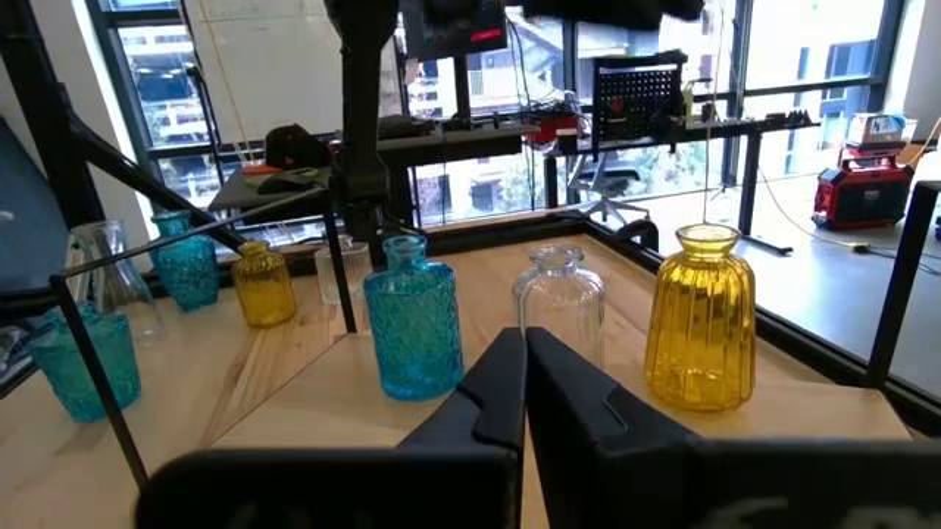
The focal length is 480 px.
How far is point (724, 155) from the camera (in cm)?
354.8
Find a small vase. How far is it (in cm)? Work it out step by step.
Position in the image: (259, 271)
Edges: (250, 241), (274, 325)
Span in pixels = sqrt((274 - 250)^2 + (325 - 241)^2) = 87 px
Real span ≈ 10.4 cm
Depth = focal length * real span / span in pixels = 480 * 10.4 / 87 = 57.4 cm
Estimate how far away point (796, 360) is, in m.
0.419
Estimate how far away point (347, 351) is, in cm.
41.1
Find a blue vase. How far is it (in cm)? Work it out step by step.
Position in the image: (409, 291)
Edges: (405, 237), (421, 398)
Span in pixels = sqrt((421 - 405)^2 + (398 - 237)^2) = 162 px
Real span ≈ 11.3 cm
Depth = focal length * real span / span in pixels = 480 * 11.3 / 162 = 33.5 cm
